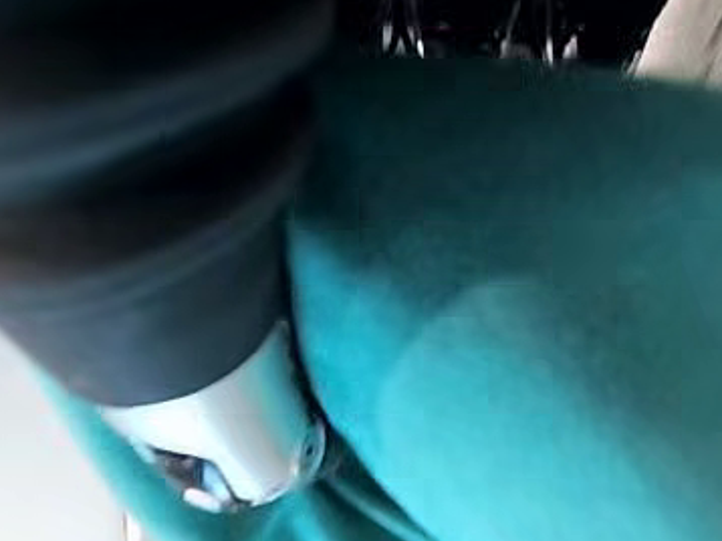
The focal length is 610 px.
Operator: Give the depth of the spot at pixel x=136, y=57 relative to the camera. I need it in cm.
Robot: 7.6
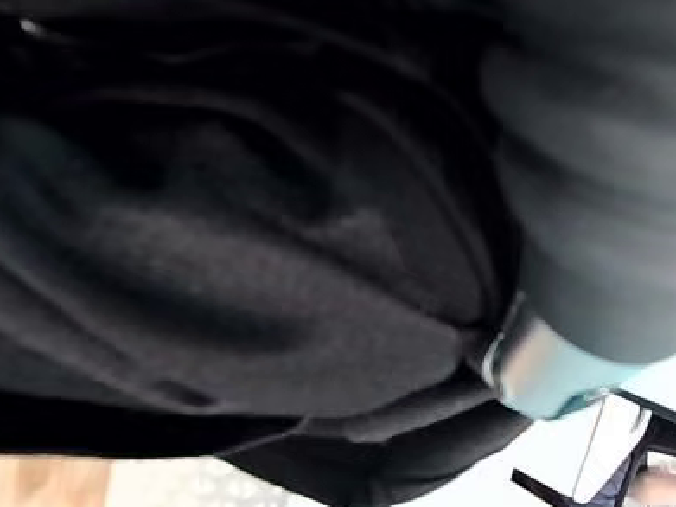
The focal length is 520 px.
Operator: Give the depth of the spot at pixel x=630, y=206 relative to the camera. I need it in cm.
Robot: 6.7
